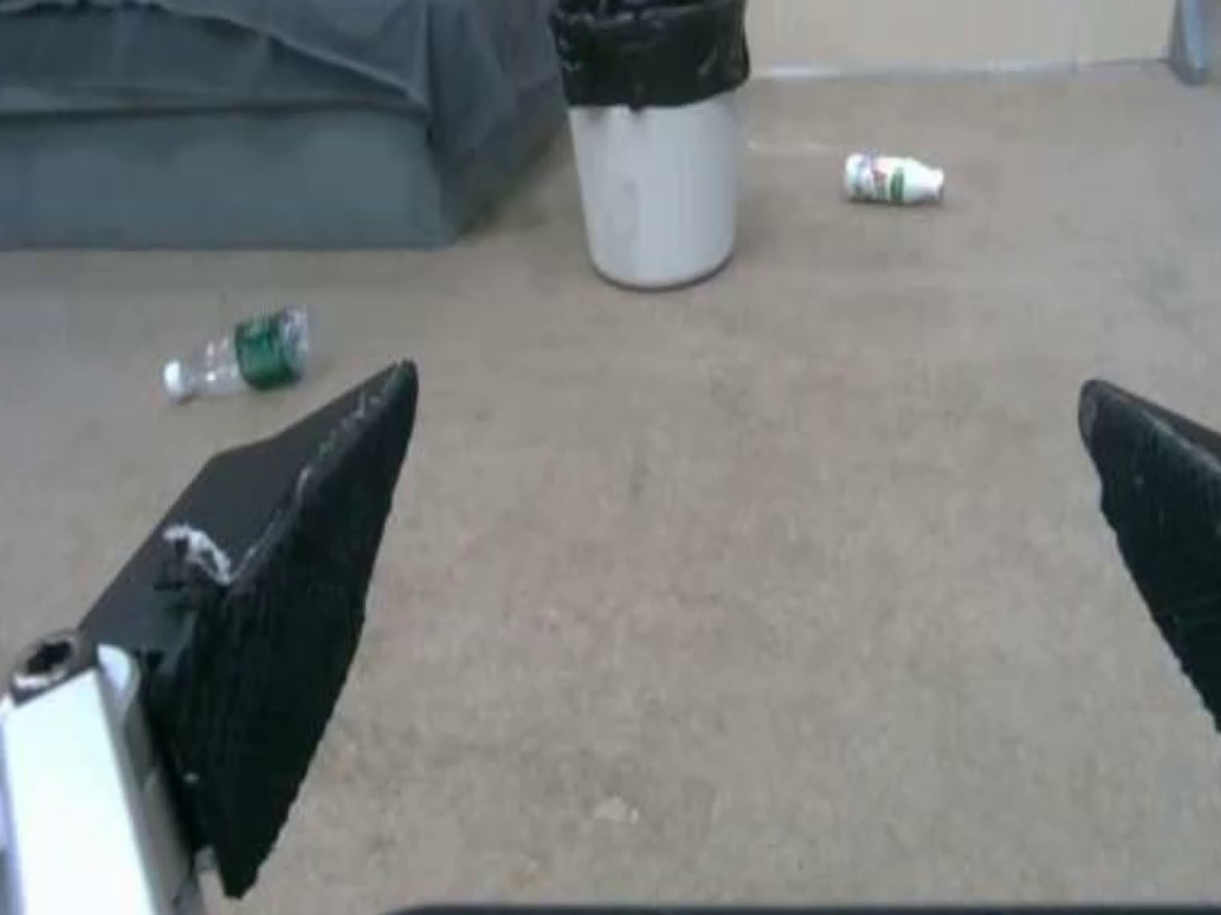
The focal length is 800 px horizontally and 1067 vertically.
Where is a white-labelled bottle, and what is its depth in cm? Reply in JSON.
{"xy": [893, 178], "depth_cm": 114.1}
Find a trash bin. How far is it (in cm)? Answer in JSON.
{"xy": [659, 134], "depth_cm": 93.0}
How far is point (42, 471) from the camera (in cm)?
84.5
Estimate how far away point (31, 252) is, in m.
1.352
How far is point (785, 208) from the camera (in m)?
1.180
